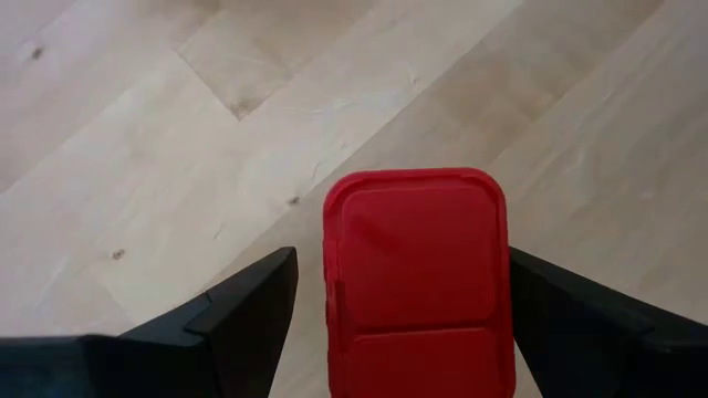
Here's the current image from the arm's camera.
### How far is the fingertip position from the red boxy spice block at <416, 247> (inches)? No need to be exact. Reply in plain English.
Distance from the claw tips to the red boxy spice block at <416, 247> is estimated at 1 in.

